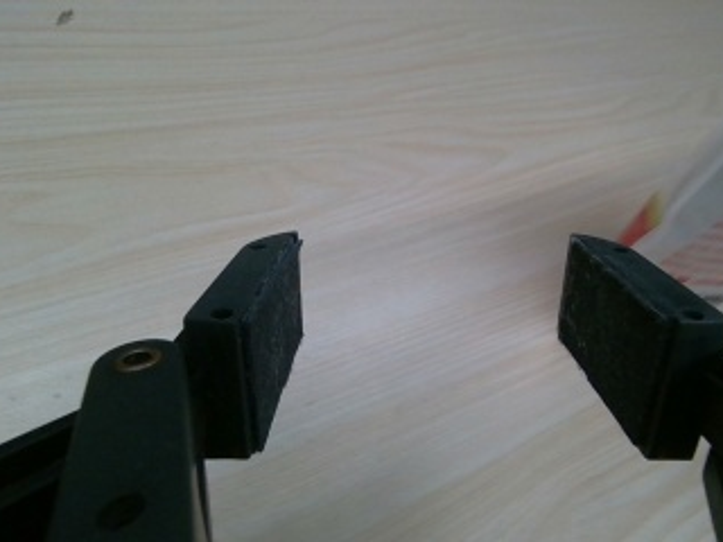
<question>What's the depth of the surface at (414, 319) in this frame? Use cm. Digits only.</question>
<answer>18.6</answer>
<question>How much distance separates the camera from the surface at (382, 448)? Use cm. Digits only.</question>
<answer>15.4</answer>
<question>Camera-to-surface at (631, 362) range? Use cm. Digits only.</question>
<answer>8.0</answer>
<question>Quick one: depth of the surface at (118, 48)? Use cm. Digits only.</question>
<answer>25.0</answer>
<question>How much larger is the depth of the surface at (335, 186) than that of the surface at (419, 475)? Use cm. Digits only.</question>
<answer>7.0</answer>
<question>I'm checking: the surface at (382, 312) further than 10 cm from the camera? Reply YES or NO.</question>
<answer>YES</answer>
<question>distance from the surface at (631, 362) to the surface at (419, 475)? Use cm. Digits only.</question>
<answer>9.0</answer>
